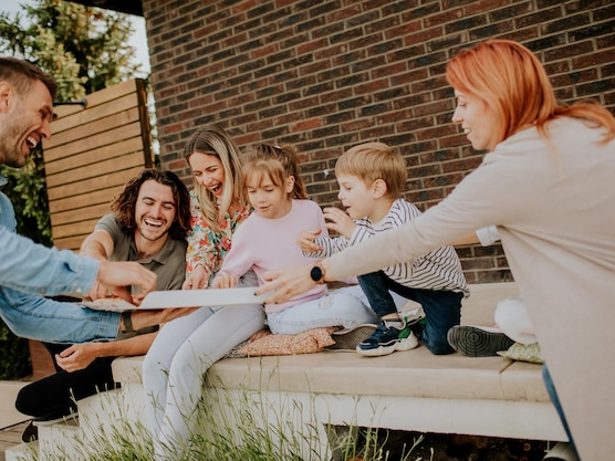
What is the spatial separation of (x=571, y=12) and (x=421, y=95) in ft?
3.27

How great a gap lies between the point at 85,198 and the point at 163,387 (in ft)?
13.2

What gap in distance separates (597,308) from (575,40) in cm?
263

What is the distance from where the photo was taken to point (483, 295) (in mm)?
3574

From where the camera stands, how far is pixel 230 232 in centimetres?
319

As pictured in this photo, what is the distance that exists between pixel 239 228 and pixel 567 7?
2358 mm

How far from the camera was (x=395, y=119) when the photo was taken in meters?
4.36

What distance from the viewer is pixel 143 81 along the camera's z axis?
5.68 metres

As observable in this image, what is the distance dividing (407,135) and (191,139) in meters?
1.65

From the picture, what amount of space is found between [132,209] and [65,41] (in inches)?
203

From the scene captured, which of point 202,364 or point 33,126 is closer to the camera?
point 33,126

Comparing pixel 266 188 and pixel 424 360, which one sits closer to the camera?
pixel 424 360

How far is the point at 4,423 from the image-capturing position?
575cm

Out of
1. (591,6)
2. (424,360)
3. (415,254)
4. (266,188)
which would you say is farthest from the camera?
(591,6)

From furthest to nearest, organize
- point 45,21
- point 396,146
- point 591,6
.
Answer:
point 45,21 > point 396,146 > point 591,6

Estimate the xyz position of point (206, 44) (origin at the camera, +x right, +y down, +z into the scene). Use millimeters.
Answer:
(-836, -1534, 5305)

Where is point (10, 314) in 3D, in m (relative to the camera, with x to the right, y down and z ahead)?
(-1.01, 0.29, 2.18)

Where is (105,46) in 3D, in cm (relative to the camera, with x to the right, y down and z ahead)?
(-248, -226, 788)

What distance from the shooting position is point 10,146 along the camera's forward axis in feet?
6.50

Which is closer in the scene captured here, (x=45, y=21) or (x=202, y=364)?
(x=202, y=364)

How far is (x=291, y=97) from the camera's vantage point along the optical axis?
4854 millimetres

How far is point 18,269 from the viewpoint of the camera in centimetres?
177

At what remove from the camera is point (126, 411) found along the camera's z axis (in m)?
2.73
